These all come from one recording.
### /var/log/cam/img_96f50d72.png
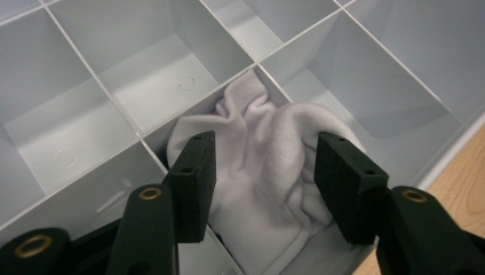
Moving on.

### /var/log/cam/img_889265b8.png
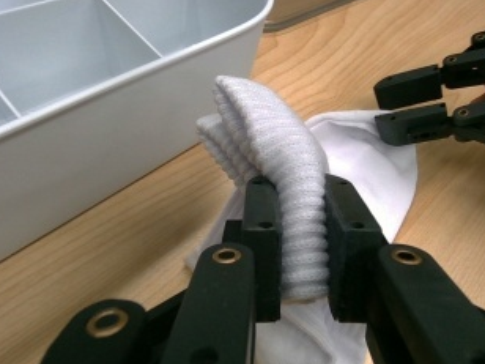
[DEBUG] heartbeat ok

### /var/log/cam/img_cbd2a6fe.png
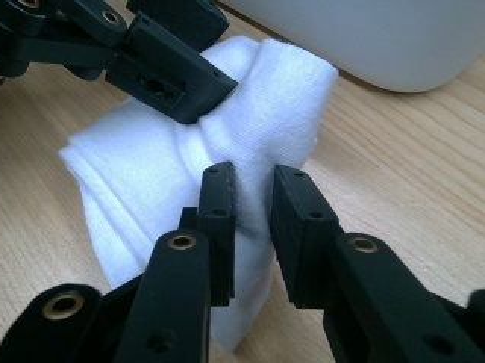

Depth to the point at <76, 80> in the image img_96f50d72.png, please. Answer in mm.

Approximately 212 millimeters.

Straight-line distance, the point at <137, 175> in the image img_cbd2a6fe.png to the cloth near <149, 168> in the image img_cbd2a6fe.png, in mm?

I get 5 millimeters.

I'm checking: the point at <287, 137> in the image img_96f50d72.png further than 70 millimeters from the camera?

Yes.

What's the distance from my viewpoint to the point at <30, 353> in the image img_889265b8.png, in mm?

Approximately 195 millimeters.

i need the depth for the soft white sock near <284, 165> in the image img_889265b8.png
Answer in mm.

104 millimeters.

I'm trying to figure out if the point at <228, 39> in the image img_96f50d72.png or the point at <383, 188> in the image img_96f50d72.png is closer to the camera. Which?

The point at <383, 188> in the image img_96f50d72.png is in front.

